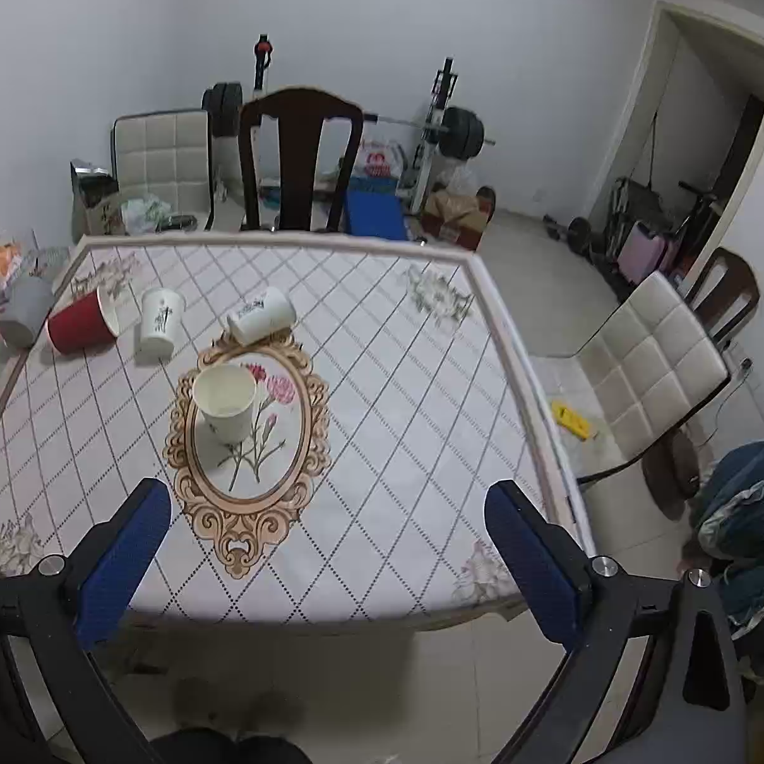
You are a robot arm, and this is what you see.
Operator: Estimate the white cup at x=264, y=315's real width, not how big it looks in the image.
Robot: 2 inches.
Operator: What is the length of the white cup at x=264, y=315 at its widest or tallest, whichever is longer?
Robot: 4 inches.
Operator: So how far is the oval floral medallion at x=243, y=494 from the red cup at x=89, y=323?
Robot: 14 inches.
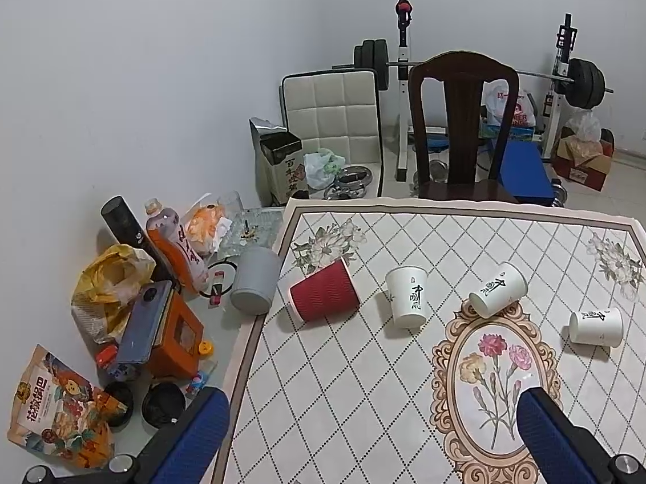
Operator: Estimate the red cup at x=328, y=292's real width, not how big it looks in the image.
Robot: 4 inches.
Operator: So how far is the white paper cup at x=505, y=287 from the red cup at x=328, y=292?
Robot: 12 inches.
